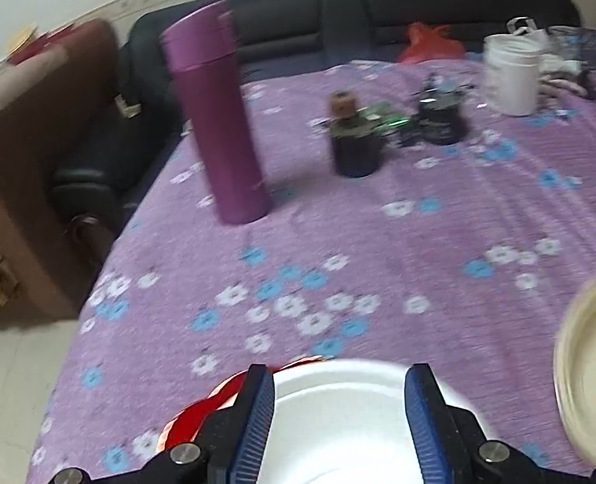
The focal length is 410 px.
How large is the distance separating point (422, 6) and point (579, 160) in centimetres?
115.9

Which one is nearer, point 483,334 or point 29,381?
point 483,334

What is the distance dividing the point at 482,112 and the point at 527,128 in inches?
2.87

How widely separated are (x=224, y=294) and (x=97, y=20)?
5.941 ft

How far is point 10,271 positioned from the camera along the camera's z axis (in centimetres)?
125.9

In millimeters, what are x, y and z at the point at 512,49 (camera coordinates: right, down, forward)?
(288, -275, 459)

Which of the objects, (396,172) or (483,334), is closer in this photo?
(483,334)

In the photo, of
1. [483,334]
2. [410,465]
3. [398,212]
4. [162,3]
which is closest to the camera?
[410,465]

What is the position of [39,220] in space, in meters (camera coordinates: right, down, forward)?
(-0.911, -0.088, 1.213)

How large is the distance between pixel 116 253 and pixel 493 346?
403 millimetres

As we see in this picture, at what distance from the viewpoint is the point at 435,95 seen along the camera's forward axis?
0.472 meters

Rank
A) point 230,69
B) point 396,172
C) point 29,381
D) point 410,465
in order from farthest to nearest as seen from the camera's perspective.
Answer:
point 29,381 > point 396,172 > point 230,69 > point 410,465

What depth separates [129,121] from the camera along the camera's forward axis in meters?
1.428

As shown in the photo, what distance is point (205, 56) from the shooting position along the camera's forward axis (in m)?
0.330

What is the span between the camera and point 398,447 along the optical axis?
0.188 m

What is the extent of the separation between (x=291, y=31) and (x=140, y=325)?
1.354m

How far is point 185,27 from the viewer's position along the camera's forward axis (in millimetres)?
313

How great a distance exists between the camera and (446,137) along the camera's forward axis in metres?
0.476

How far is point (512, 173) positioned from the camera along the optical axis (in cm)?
41.3

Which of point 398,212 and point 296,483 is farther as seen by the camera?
point 398,212

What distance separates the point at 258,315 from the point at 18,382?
154.2 centimetres

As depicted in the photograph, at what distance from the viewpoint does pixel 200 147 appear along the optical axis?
1.278ft

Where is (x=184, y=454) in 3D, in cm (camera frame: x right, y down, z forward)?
(-2.5, 4.4, 7.5)
